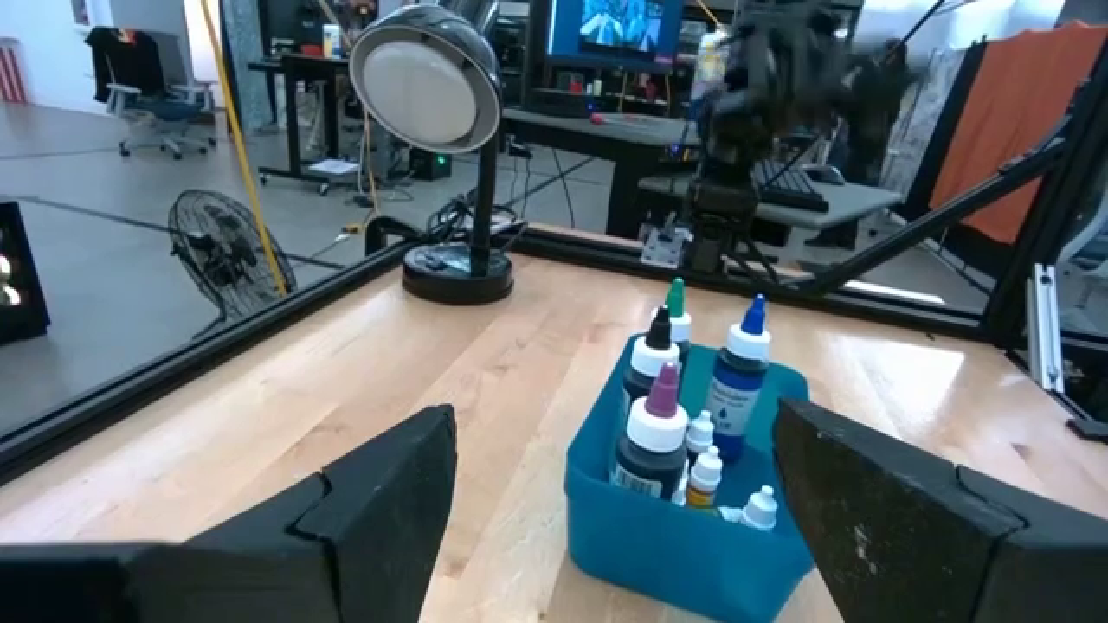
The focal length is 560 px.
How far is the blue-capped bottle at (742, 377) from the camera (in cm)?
36.2
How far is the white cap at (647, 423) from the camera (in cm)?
28.0
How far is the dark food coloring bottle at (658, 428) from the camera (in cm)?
28.5
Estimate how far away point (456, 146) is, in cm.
54.8
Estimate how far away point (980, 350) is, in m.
0.666
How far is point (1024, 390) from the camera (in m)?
0.578
